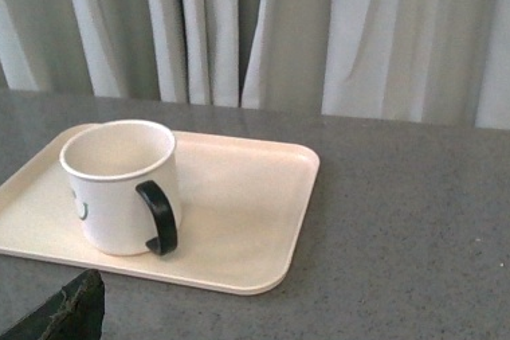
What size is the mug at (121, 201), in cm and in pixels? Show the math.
True size ≈ 12.2 cm
Endpoints: (116, 120), (125, 255)
Size in the image = √((125 - 116)² + (255 - 120)²) = 135 px
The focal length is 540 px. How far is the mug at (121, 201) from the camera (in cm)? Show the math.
Distance from the camera = focal length · true size / size in the image = 540 · 12.2 / 135 = 48.8 cm
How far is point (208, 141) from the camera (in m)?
0.631
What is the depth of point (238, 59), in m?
0.684
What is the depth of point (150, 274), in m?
0.437
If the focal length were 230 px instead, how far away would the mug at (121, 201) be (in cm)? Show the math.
Distance from the camera = focal length · true size / size in the image = 230 · 12.2 / 135 = 20.8 cm
